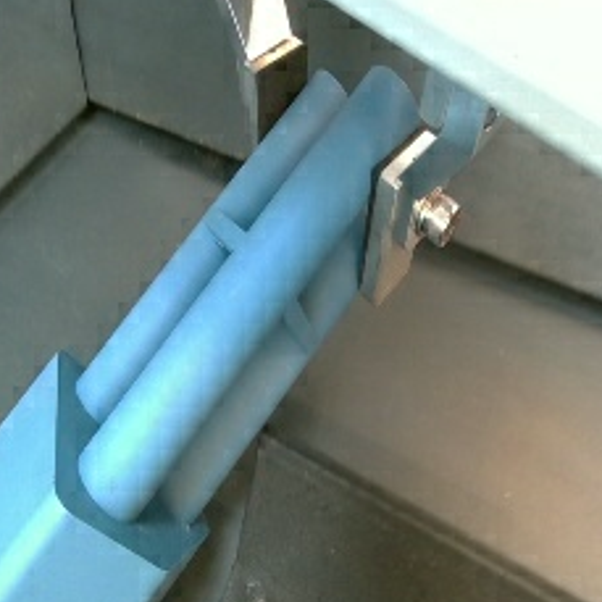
Need the camera-distance difference: the point at column 17, row 316 minus the point at column 161, row 482. Use a full sentence.
=> The range offset of the point at column 17, row 316 beyond the point at column 161, row 482 is 0.093 metres.
Need the camera-distance difference: the point at column 148, row 6 minus the point at column 508, row 245. Use a full sentence.
=> The range offset of the point at column 148, row 6 beyond the point at column 508, row 245 is 0.056 metres.
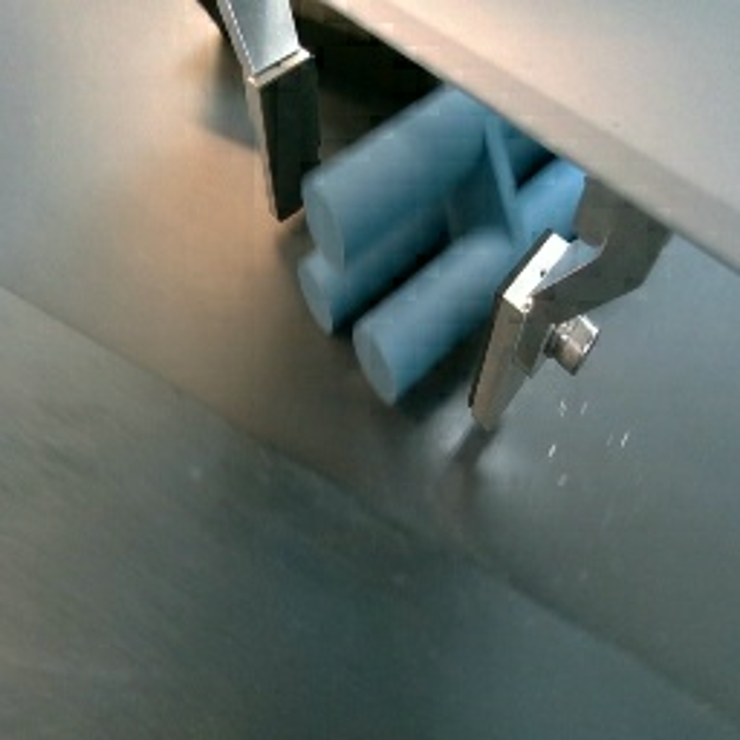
Need the camera-distance difference: the point at column 718, row 507 minus the point at column 73, row 403. Use a full sentence.
=> The range offset of the point at column 718, row 507 beyond the point at column 73, row 403 is 0.026 metres.
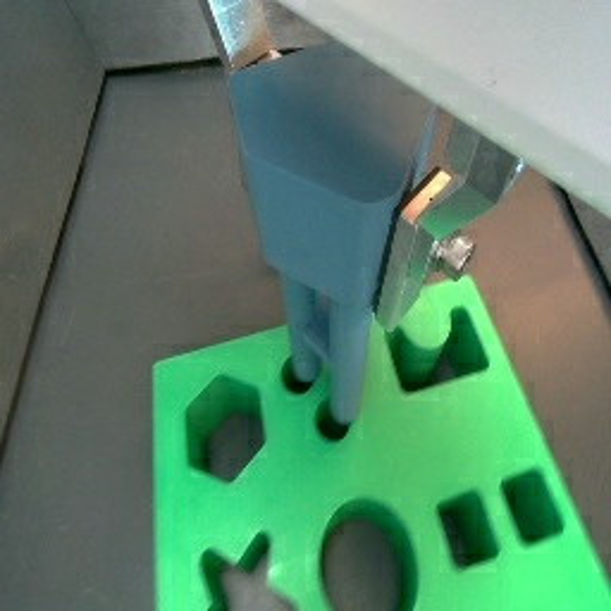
Need the camera-distance difference: the point at column 161, row 299 minus the point at column 144, row 531. Use a full sentence.
=> The range offset of the point at column 161, row 299 beyond the point at column 144, row 531 is 0.077 metres.
